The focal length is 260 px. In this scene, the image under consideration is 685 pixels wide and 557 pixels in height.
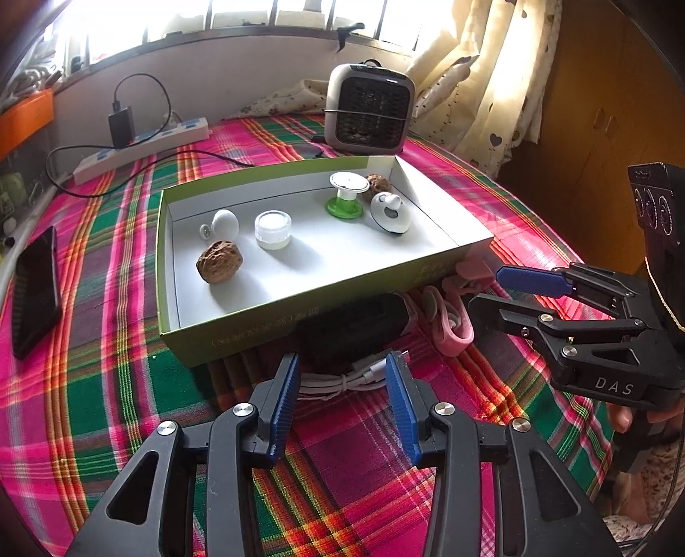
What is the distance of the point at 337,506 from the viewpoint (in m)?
0.093

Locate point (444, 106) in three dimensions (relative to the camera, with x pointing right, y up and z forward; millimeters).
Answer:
(322, 582, 633)

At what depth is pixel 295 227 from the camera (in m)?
0.208

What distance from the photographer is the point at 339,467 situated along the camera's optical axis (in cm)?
10.6

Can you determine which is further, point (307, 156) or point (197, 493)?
point (307, 156)

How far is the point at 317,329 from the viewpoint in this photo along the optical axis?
133 millimetres

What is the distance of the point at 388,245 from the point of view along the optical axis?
0.211m

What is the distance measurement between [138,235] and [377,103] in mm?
316

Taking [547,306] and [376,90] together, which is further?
[376,90]

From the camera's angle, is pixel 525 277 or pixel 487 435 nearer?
pixel 487 435

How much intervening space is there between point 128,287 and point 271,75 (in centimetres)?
53.9

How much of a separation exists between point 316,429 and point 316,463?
0.68 inches

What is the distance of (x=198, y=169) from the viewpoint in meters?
0.260

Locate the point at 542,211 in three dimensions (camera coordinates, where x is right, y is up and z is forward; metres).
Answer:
(0.787, 0.314, 0.781)

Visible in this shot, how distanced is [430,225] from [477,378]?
15.3cm

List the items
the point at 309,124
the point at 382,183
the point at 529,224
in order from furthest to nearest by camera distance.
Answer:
the point at 309,124 → the point at 529,224 → the point at 382,183

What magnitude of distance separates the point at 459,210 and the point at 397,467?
0.206m

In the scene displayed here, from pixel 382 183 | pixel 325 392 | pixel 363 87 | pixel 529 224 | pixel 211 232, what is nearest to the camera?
pixel 325 392

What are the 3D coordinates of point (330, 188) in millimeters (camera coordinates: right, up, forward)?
(-12, 104, 254)

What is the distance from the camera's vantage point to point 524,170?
30.44 inches

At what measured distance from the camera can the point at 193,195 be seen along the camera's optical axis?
0.188m

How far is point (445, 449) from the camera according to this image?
2.36 inches

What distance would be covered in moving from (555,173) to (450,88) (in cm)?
59.0
